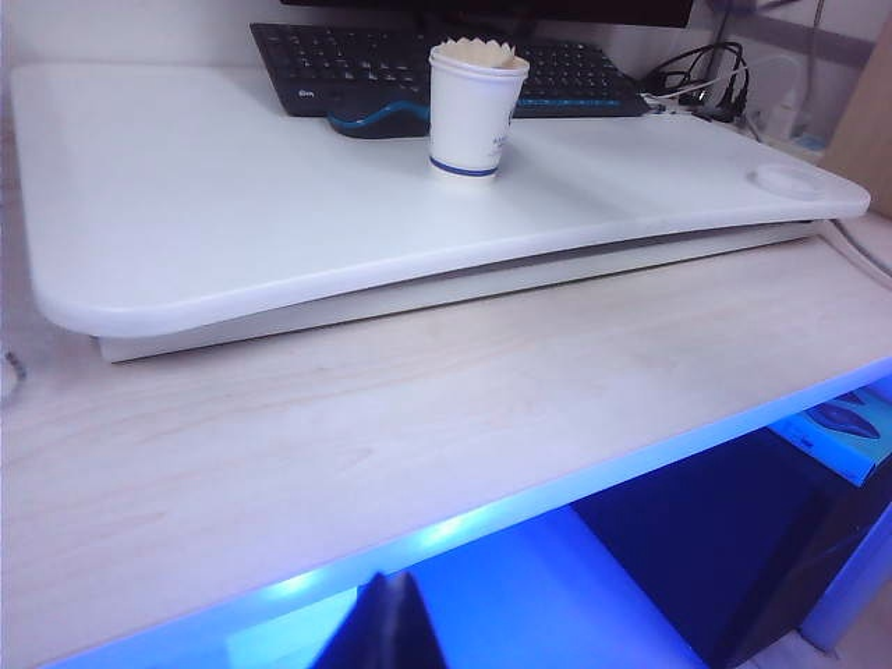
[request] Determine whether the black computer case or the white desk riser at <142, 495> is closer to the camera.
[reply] the white desk riser
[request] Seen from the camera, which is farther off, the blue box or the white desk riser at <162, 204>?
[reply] the blue box
